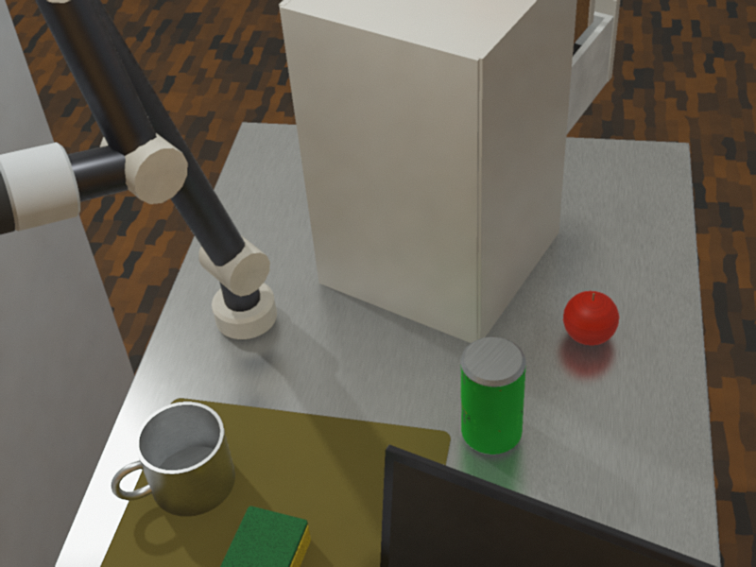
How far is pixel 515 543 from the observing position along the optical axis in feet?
2.908

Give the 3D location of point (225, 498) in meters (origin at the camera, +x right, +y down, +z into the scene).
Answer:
(-0.160, 0.226, 1.106)

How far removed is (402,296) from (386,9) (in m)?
0.359

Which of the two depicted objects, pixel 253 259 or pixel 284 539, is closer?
pixel 284 539

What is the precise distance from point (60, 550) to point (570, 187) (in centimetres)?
107.7

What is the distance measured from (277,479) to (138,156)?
14.98 inches

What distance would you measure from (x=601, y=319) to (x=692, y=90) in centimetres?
174.0

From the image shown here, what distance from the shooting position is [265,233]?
1.406 metres

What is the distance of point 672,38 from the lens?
292.2 cm

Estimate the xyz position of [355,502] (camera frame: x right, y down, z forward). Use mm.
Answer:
(-23, 227, 1094)

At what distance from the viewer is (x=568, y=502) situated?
3.544ft

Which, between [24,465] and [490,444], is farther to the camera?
[24,465]

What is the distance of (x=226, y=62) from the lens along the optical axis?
2975 millimetres

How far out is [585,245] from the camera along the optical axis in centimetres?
135.1

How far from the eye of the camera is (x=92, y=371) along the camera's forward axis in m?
1.902

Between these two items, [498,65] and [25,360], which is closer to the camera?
[498,65]

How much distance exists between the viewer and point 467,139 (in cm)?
103.8
